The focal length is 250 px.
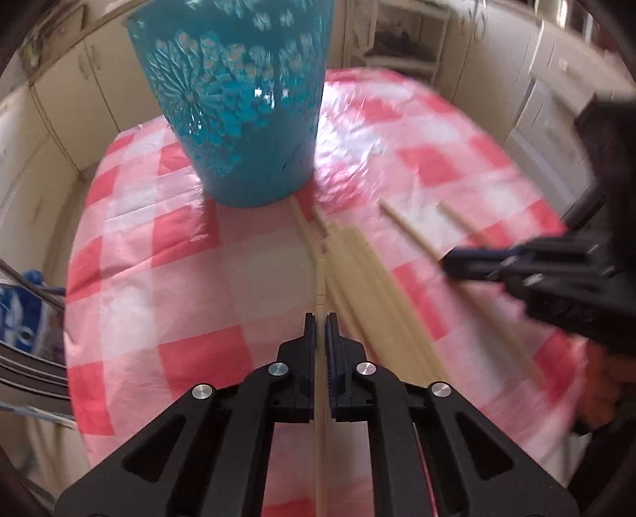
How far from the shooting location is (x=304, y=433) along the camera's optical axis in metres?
0.10

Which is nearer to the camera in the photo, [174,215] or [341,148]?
[174,215]

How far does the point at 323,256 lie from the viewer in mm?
158

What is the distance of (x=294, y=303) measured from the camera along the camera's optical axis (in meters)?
0.14

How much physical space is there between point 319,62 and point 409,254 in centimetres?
13.6

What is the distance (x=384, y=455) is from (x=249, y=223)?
16.1 cm

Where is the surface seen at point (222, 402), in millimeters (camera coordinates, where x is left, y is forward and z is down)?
(29, 63, 45)

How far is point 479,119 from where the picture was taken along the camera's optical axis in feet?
2.27

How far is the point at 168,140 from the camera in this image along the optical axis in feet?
0.74

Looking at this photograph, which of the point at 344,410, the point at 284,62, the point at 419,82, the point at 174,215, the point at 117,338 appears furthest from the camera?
the point at 419,82

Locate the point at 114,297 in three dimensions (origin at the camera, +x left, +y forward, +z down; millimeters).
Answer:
(150, 135, 29)

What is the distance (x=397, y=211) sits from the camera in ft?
0.58

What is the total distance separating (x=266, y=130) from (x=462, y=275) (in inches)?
5.75

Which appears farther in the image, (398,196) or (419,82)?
(419,82)

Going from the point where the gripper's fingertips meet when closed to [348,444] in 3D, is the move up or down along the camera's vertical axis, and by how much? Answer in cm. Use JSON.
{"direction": "down", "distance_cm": 6.4}

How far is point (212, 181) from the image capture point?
0.16 metres

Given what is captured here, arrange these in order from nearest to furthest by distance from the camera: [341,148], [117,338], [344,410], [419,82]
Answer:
1. [344,410]
2. [117,338]
3. [341,148]
4. [419,82]

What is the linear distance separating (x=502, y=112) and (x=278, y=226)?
94.9 cm

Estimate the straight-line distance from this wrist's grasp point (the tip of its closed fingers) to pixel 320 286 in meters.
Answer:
0.02

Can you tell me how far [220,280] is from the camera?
14.7cm

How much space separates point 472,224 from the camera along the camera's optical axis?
0.17 metres

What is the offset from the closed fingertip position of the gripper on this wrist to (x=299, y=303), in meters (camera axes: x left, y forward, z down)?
(0.009, 0.012, -0.009)

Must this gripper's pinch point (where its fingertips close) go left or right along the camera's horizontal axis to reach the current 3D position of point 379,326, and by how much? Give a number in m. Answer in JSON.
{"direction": "right", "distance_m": 0.036}

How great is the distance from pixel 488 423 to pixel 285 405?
59 millimetres

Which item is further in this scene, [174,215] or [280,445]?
[174,215]

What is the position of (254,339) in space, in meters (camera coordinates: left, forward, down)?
(0.035, 0.131, 0.046)

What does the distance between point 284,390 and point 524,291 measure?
4.25 inches
